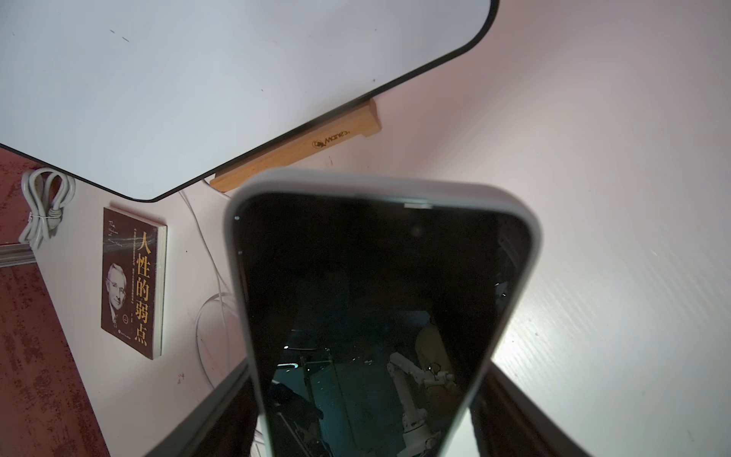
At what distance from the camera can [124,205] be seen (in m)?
0.431

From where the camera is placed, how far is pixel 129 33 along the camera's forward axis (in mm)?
164

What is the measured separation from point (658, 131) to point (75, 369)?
1022 millimetres

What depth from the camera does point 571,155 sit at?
0.209 metres

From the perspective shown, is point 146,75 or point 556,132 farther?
point 556,132

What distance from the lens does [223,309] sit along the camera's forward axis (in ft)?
1.208

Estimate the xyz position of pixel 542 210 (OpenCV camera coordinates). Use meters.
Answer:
(0.155, -0.012, 0.220)

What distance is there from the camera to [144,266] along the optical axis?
40.7 centimetres

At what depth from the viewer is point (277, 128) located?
0.776ft

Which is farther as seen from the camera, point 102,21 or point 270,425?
point 102,21

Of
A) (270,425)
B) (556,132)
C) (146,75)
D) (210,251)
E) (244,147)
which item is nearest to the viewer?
(270,425)

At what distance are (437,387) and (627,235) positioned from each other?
22.7 cm

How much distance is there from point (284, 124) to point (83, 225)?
0.529m

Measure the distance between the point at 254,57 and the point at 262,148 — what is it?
0.088 metres

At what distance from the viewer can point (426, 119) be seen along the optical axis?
0.813ft

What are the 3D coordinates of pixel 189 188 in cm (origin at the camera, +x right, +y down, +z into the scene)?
(-25.1, -5.0, 37.4)

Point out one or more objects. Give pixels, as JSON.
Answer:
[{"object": "screen", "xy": [380, 297]}]

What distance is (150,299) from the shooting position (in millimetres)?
408
